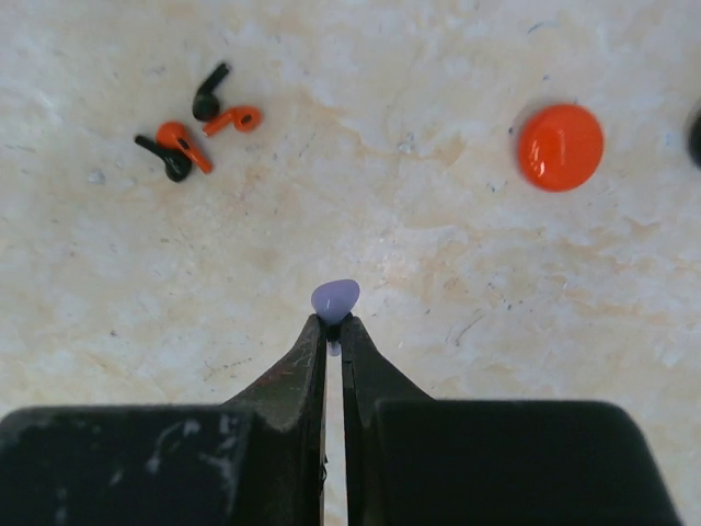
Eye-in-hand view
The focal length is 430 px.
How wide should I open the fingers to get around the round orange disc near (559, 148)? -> 0.047 m
